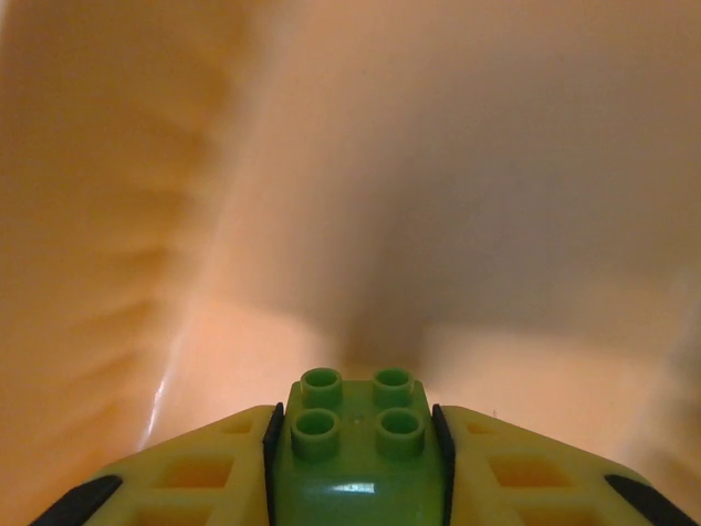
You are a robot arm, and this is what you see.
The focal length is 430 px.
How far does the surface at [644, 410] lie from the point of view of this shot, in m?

Approx. 0.115 meters

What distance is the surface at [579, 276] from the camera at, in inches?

Approx. 4.5 inches

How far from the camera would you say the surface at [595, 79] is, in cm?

Approx. 10.8 centimeters

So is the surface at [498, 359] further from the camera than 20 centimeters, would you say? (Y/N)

N

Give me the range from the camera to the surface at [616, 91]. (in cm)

Approx. 10.8 centimeters

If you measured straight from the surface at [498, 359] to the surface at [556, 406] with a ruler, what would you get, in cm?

Approx. 2.1 centimeters

